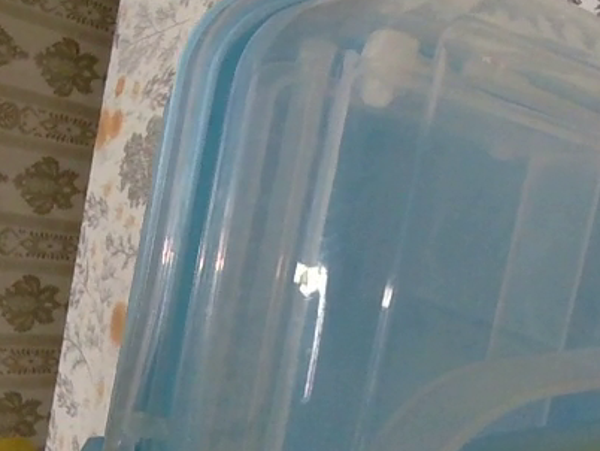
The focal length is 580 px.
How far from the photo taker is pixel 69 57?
27.57 inches

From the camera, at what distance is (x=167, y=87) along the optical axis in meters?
0.507

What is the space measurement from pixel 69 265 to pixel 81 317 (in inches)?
5.55

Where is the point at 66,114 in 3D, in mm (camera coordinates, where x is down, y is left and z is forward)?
(-132, 277, 706)

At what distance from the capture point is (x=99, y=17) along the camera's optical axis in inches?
28.25

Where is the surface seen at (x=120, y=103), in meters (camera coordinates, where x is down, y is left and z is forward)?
(-0.122, 0.180, 0.596)

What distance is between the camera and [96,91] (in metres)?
0.724

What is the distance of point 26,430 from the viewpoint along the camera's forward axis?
2.338 feet

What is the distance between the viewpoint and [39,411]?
72.0 cm

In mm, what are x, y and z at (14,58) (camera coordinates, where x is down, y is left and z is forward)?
(-186, 319, 665)

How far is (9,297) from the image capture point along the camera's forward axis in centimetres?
68.7

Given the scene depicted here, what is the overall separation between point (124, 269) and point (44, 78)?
0.295 metres

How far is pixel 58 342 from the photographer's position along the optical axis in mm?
727

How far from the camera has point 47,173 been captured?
69.9 centimetres

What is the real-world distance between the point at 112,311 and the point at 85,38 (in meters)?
0.357
